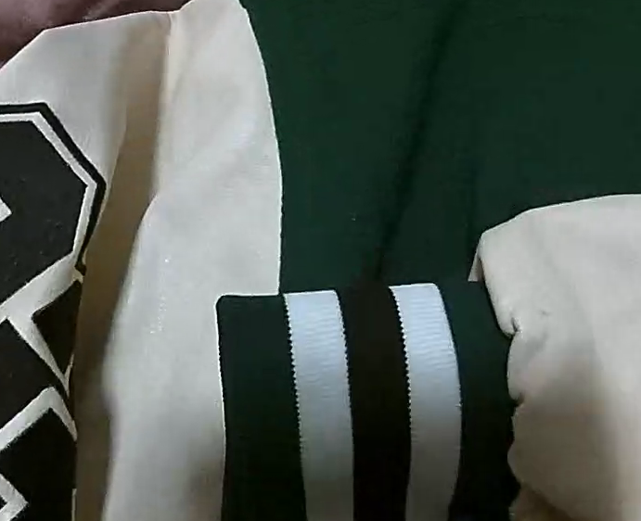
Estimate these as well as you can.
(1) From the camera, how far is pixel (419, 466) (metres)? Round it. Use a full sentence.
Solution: The depth of pixel (419, 466) is 0.10 m.
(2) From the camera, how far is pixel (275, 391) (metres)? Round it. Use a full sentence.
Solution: The depth of pixel (275, 391) is 0.10 m.
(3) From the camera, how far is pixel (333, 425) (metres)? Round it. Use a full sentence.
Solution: The depth of pixel (333, 425) is 0.10 m.
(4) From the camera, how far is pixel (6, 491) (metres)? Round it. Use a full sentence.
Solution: The depth of pixel (6, 491) is 0.09 m.
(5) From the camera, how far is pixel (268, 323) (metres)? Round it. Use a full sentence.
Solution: The depth of pixel (268, 323) is 0.10 m.
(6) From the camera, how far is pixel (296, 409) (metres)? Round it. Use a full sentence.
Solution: The depth of pixel (296, 409) is 0.10 m.
